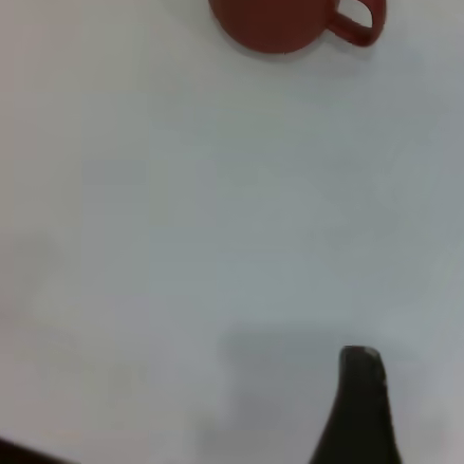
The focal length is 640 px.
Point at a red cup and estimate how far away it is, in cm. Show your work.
Position in the image: (271, 19)
Endpoints: (210, 4), (386, 4)
Size in the image = 386 − 210 = 176 px
Real size ≈ 11.8 cm
Distance from the camera = focal length × real size ÷ size in the image = 640 × 11.8 ÷ 176 = 42.9 cm
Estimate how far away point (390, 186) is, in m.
0.45
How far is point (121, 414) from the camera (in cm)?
40.5
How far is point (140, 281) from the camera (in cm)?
42.2
